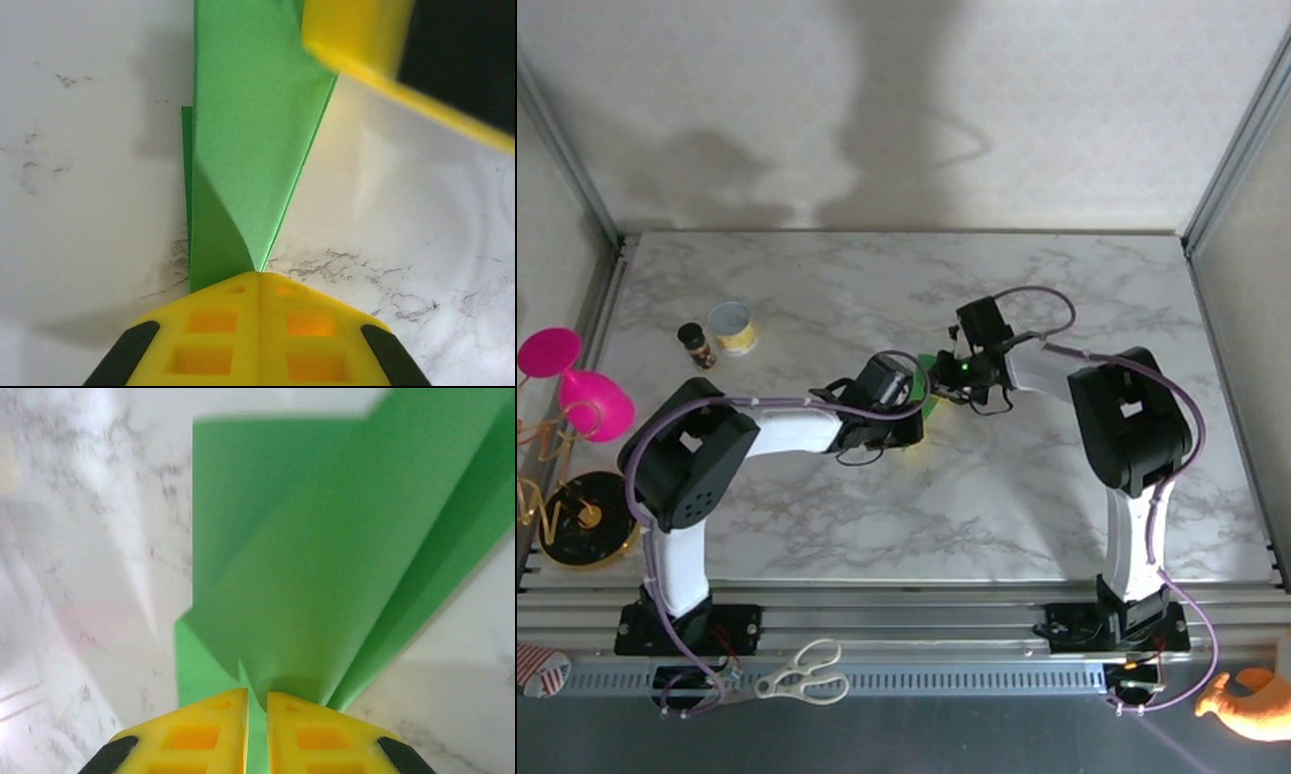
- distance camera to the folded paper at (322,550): 6.8 cm.
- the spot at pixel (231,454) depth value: 8.3 cm.
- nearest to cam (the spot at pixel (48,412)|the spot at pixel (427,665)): The spot at pixel (427,665).
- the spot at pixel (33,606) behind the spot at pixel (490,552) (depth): 13.2 cm.
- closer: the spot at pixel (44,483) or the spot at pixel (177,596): The spot at pixel (177,596).
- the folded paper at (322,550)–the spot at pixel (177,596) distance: 6.5 cm.
